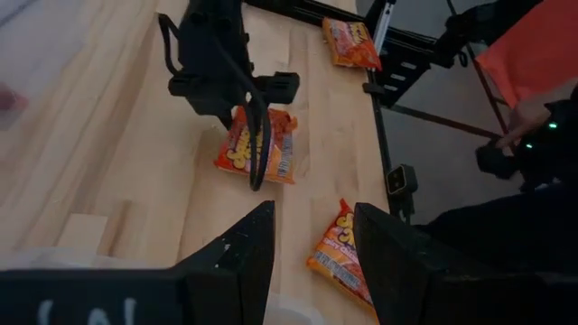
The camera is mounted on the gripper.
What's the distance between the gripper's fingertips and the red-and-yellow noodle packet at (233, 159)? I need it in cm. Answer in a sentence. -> It's 33.8cm.
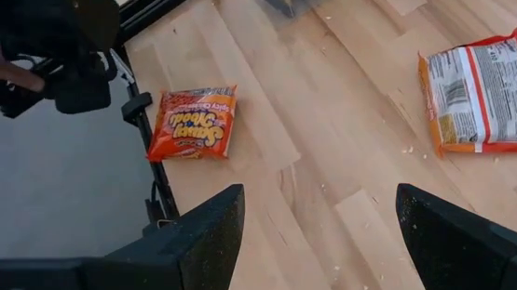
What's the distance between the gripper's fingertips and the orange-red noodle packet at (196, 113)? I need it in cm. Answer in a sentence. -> It's 36.3cm.
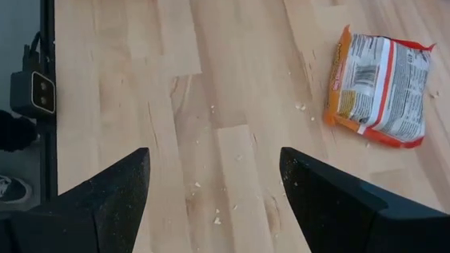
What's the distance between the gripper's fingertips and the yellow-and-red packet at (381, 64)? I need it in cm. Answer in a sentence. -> It's 31.6cm.
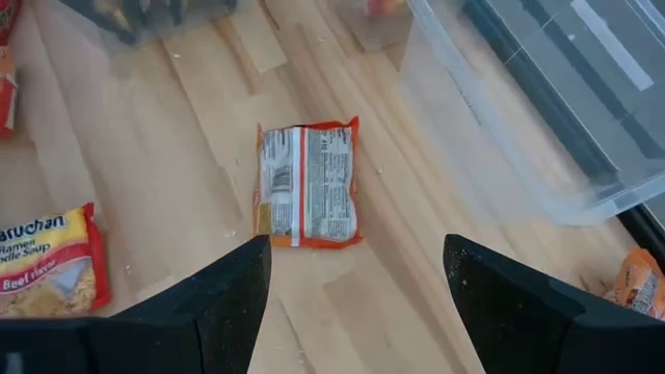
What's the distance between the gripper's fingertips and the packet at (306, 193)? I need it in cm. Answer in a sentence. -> It's 24.9cm.
